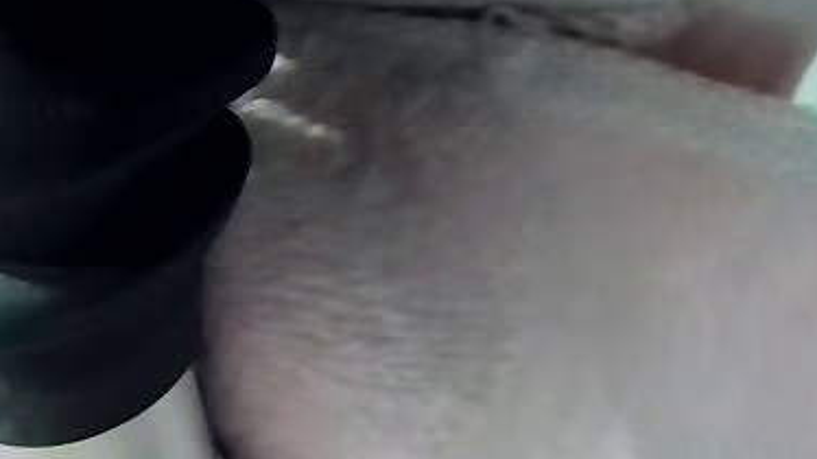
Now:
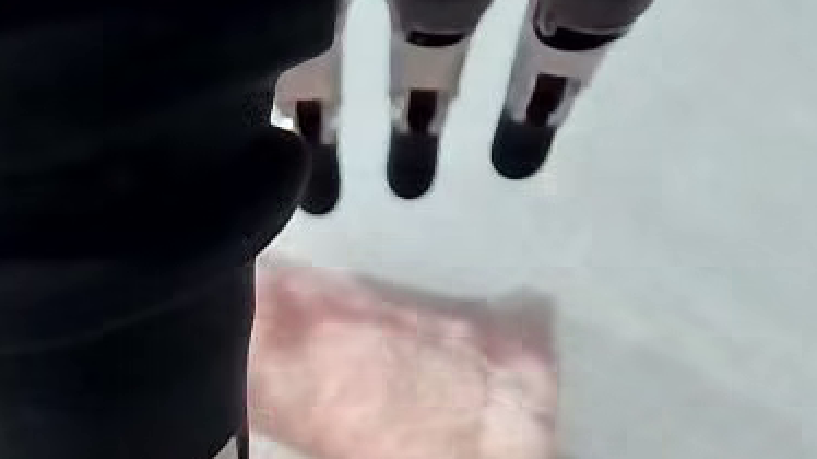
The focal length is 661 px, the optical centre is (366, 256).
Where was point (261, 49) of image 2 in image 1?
on the gripper
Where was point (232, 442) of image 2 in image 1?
on the gripper
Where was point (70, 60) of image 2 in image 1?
on the gripper
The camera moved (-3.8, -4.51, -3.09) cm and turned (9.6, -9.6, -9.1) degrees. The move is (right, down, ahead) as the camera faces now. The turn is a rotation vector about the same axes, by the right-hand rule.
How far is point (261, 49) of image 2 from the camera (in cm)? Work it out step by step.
Match in image 1: it moves with the camera, so can't triangulate
Depth by eye: about 5.5 cm
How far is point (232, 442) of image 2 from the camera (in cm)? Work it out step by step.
Match in image 1: it moves with the camera, so can't triangulate
Depth by eye: about 7.7 cm
